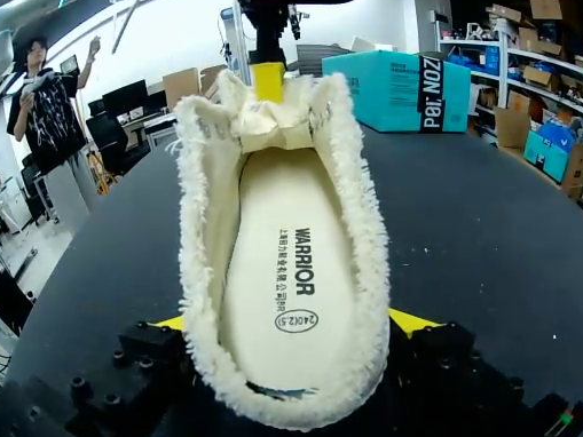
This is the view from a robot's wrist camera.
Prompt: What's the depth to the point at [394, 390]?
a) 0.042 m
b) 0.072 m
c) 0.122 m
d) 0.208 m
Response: b)

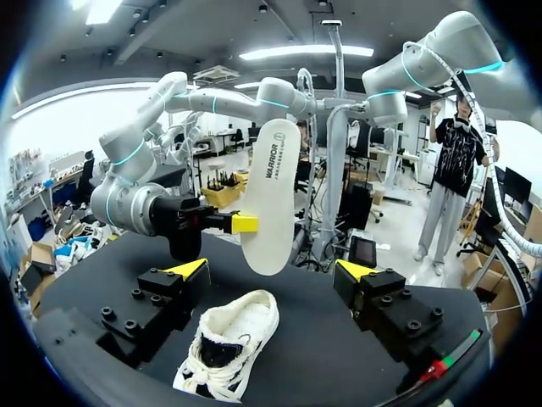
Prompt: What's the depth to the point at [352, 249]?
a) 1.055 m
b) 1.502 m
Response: a)

